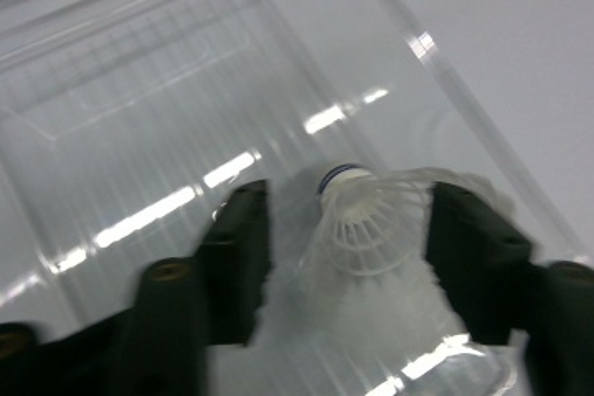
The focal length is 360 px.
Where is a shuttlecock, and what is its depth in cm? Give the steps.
Position in the image: (377, 304)
Edge pixels: (376, 359), (421, 168)
Size in pixels = √((421 - 376)² + (359 - 168)²) = 196 px
Real size ≈ 9.1 cm
Depth = focal length · real size / size in pixels = 360 · 9.1 / 196 = 16.7 cm
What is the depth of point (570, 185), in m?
0.18
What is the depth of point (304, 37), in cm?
18.6
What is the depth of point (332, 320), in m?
0.16
